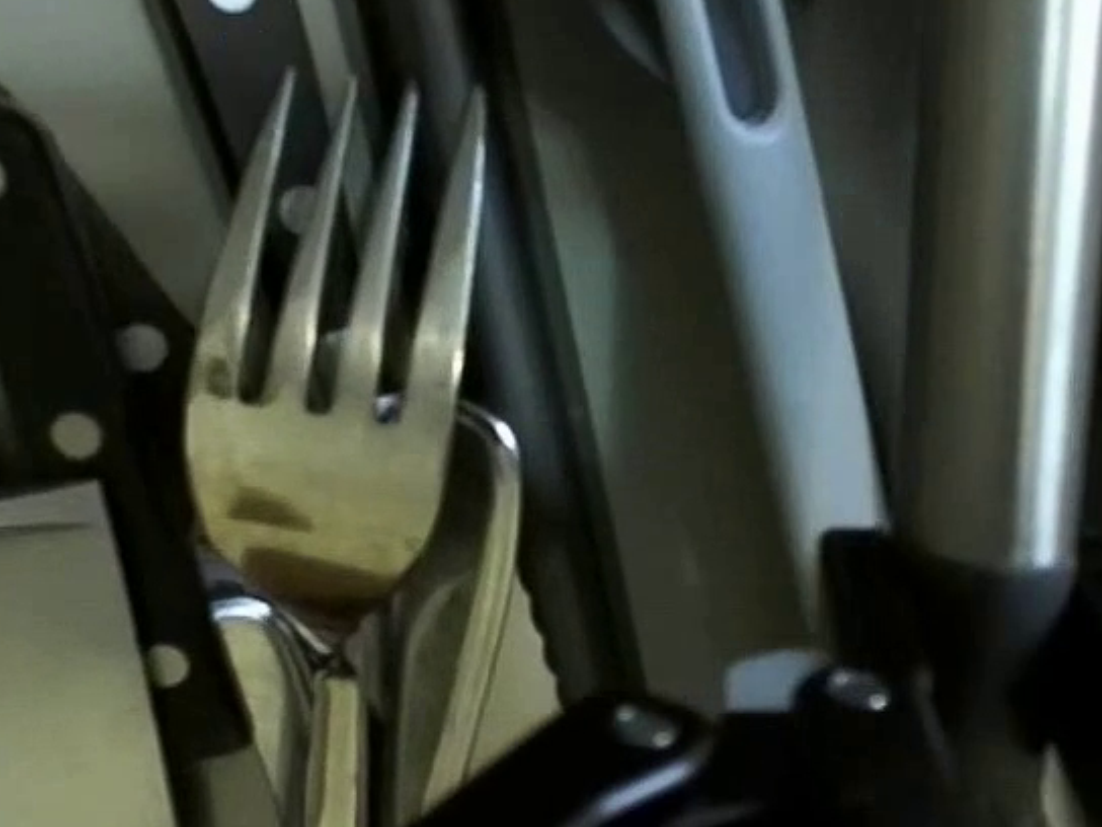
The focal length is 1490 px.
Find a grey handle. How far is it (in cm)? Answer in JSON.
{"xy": [774, 207], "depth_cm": 22.5}
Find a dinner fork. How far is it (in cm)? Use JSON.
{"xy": [337, 473], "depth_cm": 21.5}
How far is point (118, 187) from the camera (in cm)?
23.3
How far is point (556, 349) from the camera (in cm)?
25.8
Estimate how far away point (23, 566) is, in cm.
22.0
